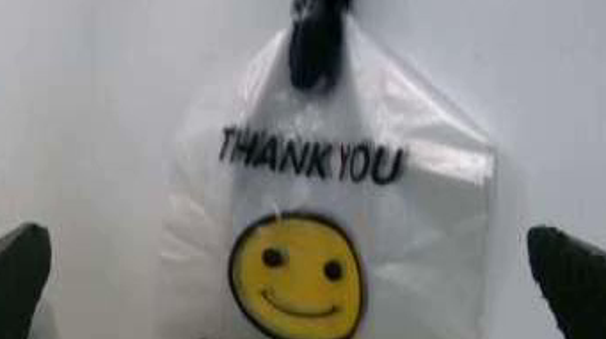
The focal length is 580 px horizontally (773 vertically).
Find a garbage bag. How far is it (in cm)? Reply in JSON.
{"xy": [331, 315], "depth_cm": 48.1}
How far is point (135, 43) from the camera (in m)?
0.623
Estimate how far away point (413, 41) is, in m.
0.459
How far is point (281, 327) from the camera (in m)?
0.503
